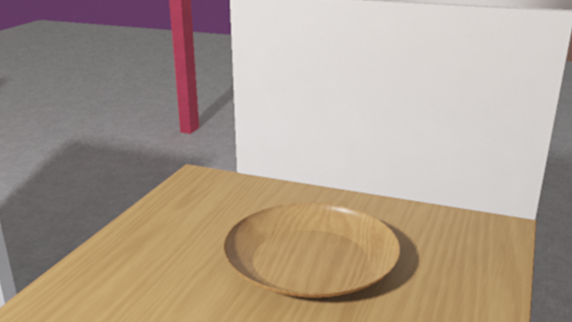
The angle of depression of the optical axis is 23 deg.
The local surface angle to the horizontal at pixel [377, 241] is 29 deg.
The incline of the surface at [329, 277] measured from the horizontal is 0 deg.
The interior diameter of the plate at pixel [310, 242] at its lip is 256 mm.
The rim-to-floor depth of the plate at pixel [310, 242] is 28 mm.
